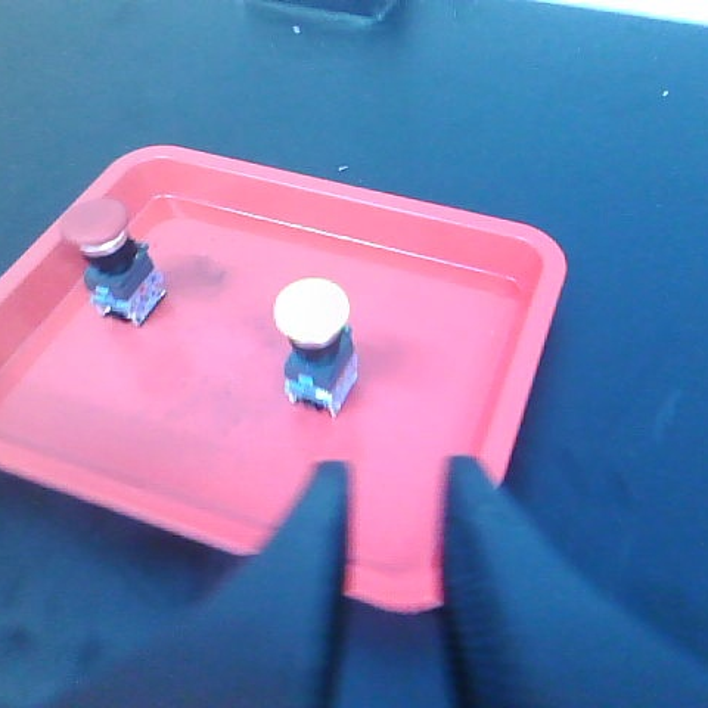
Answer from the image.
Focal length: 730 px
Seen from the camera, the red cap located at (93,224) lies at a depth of 41.6 centimetres.
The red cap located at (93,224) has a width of 3.6 centimetres.
